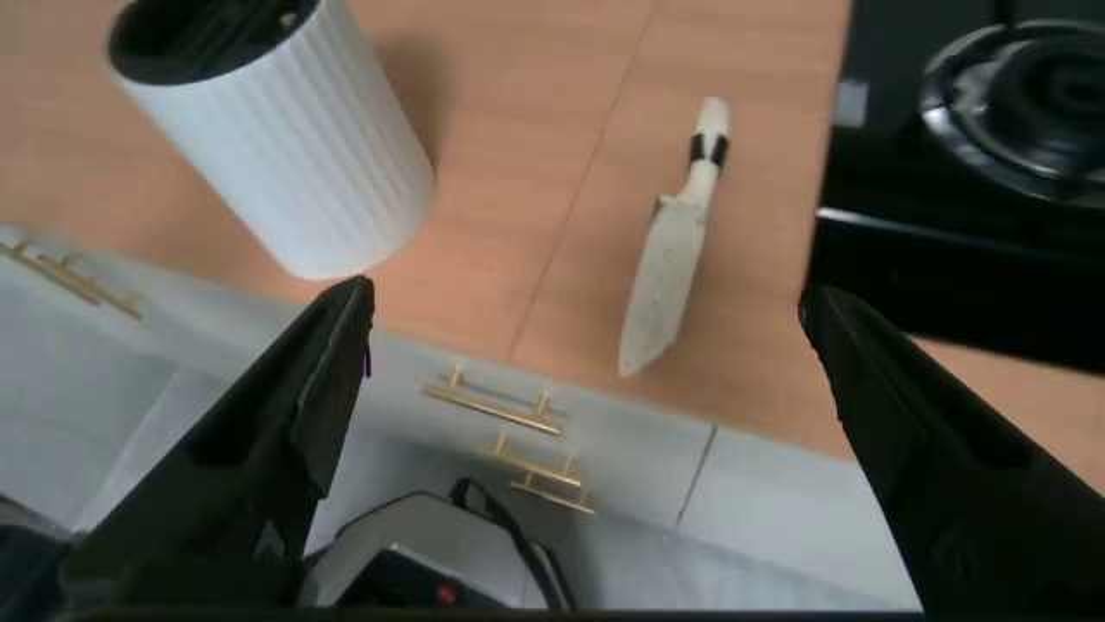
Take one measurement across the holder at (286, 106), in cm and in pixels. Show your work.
Physical span ~ 13.2 cm
Edges: (206, 178), (363, 38)
Apparent span = sqrt((363 - 206)**2 + (178 - 38)**2) = 210 px
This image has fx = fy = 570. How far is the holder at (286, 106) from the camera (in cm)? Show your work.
Depth = focal length * physical span / apparent span = 570 * 13.2 / 210 = 35.8 cm
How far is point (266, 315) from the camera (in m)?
0.547
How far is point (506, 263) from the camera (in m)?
0.467
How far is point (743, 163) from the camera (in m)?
0.479
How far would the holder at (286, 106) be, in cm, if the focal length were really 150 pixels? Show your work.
Depth = focal length * physical span / apparent span = 150 * 13.2 / 210 = 9.4 cm
